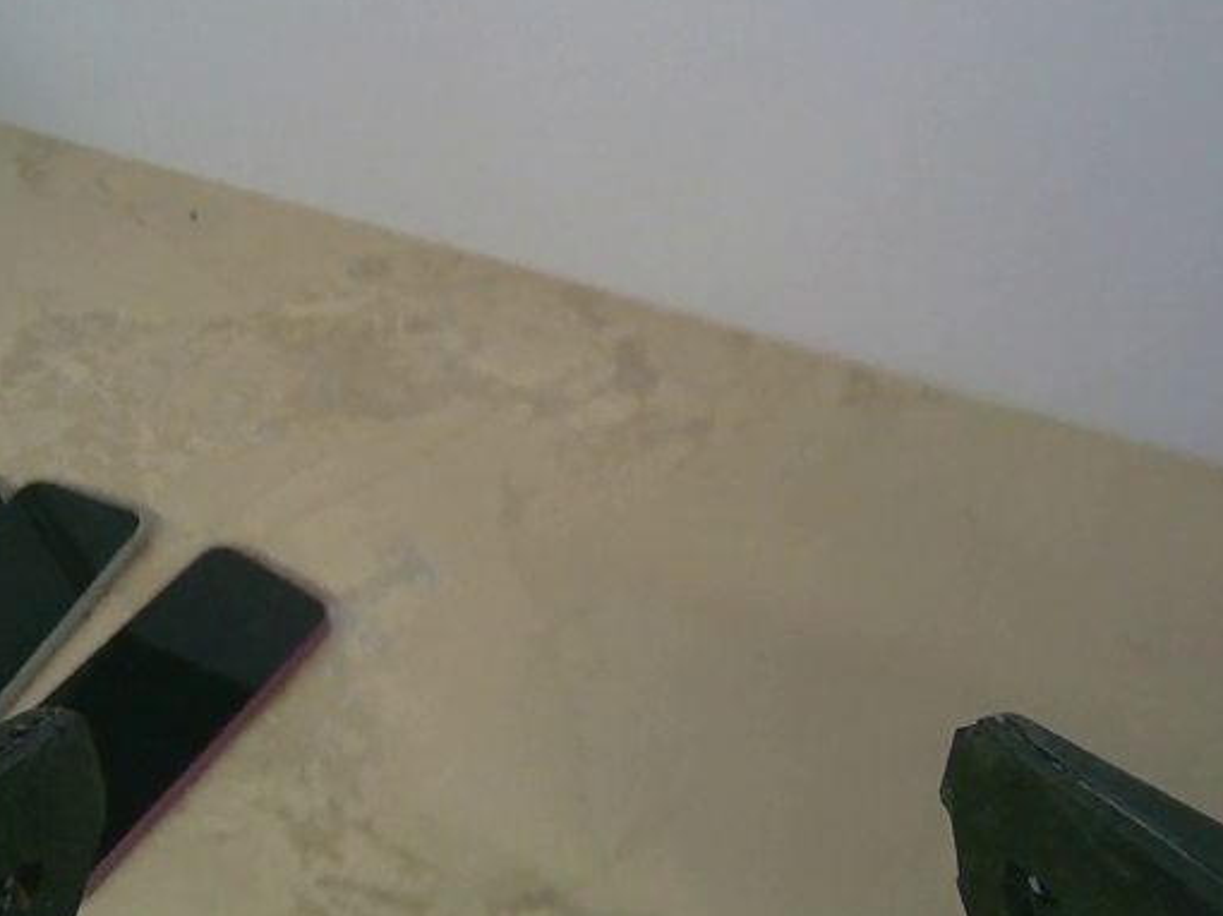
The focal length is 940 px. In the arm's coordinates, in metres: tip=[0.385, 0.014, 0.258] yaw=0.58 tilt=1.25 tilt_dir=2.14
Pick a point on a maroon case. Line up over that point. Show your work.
Maroon case: at (178, 687)
Spot straight below the gripper: below the picture
Error right in the picture ≈ -0.130 m
Error up in the picture ≈ 0.147 m
Picture right, in the arm's axes = (cos(yaw), sin(yaw)) = (cos(0.58), sin(0.58)) = (0.836, 0.548)
Picture up, in the arm's axes = (-sin(yaw), cos(yaw)) = (-0.548, 0.836)
Move = error right × picture right + error up × picture up = -0.130 × (0.836, 0.548) + 0.147 × (-0.548, 0.836) = (-0.189, 0.052) m
Goal = tip + move = (0.385, 0.014) + (-0.189, 0.052) = (0.196, 0.066) m
Distance to move = √((-0.189)² + 0.052²) = 0.196 m
Lined up before the move (within 0.02 m)? 0.196 ≥ 0.02, so no
